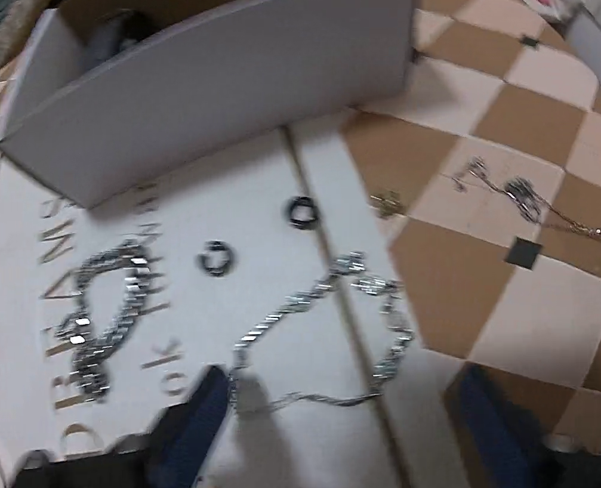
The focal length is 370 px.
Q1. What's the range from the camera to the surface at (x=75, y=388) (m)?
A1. Approximately 0.14 m

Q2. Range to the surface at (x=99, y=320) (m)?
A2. Approximately 0.15 m

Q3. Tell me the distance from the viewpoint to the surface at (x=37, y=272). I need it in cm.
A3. Approximately 17 cm

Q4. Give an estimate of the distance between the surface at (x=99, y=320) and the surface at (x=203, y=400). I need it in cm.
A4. Approximately 9 cm

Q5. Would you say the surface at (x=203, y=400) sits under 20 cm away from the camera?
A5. Yes

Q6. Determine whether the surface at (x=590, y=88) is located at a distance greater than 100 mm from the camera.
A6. Yes

